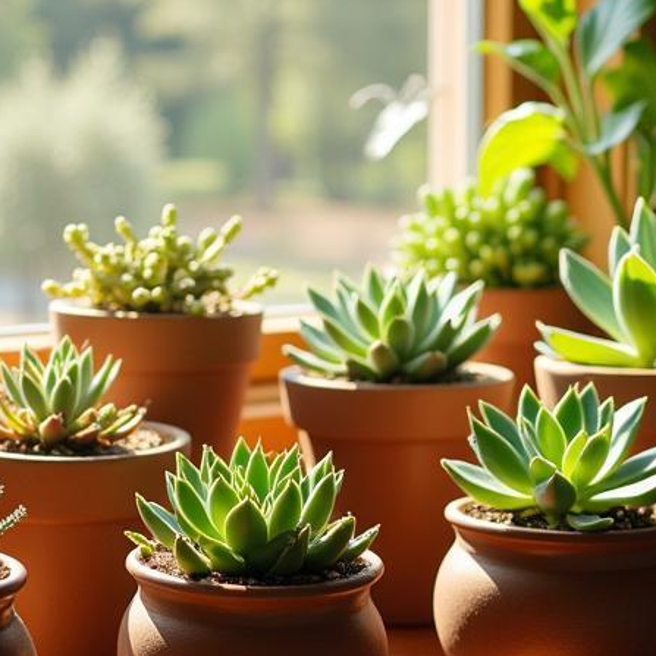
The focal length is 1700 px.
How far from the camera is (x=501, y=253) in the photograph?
1.62 metres

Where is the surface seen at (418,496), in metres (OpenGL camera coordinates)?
(0.07, -0.13, -1.32)

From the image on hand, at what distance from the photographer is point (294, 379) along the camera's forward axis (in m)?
1.34

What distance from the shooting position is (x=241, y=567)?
102 centimetres

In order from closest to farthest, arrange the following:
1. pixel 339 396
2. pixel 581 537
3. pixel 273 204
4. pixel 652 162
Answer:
pixel 581 537 < pixel 339 396 < pixel 652 162 < pixel 273 204

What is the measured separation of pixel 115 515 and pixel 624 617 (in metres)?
0.35

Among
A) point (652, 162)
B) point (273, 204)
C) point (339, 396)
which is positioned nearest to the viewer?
point (339, 396)

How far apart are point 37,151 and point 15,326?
411 centimetres

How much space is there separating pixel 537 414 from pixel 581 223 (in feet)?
2.50

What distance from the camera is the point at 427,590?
135 cm

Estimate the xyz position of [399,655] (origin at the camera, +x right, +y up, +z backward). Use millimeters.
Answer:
(54, -244, -1293)

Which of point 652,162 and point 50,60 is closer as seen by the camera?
point 652,162

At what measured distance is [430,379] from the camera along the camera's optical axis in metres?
1.34

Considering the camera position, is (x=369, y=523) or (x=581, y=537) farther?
(x=369, y=523)

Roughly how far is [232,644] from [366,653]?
84 mm

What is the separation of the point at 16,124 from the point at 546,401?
16.7 ft

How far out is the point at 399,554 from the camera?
1338 millimetres

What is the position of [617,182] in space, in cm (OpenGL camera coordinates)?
(31, 16, -181)

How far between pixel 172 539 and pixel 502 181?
2.53 ft

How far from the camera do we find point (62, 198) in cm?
528

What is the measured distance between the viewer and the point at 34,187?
5.59 m

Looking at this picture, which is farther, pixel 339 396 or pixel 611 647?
pixel 339 396

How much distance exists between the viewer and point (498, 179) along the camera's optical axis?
1.68m
